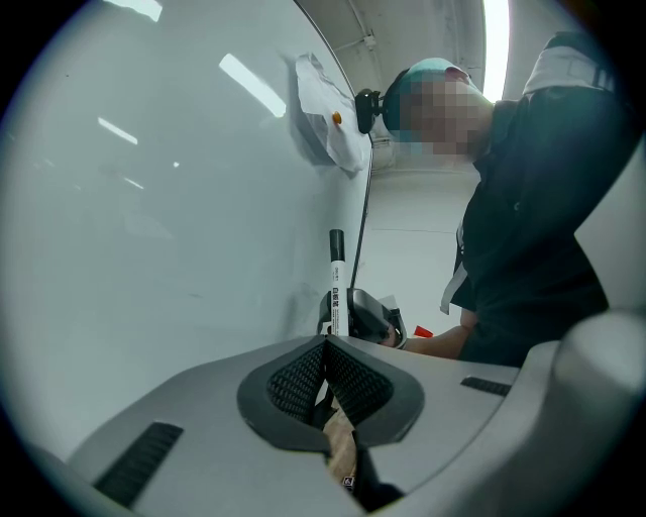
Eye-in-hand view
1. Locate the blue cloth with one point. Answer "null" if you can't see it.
null
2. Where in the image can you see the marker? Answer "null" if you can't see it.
(337,277)
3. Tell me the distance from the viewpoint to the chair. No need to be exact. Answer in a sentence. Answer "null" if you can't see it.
null
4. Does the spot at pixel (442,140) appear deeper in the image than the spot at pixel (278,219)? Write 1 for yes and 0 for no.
1
